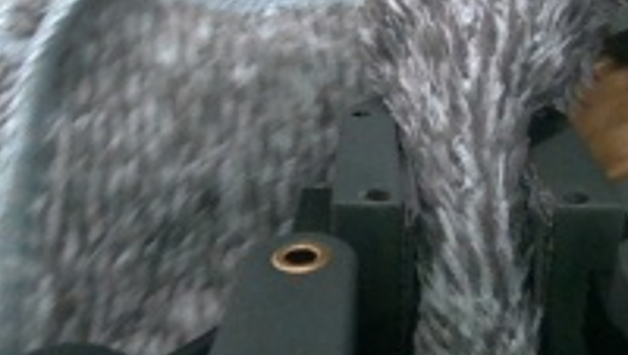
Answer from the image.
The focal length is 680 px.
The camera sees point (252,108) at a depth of 117 millimetres.
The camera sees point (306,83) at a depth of 119 millimetres.
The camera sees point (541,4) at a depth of 98 millimetres.
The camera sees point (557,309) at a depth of 81 millimetres.
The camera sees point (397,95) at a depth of 102 millimetres.
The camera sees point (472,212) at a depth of 87 millimetres.
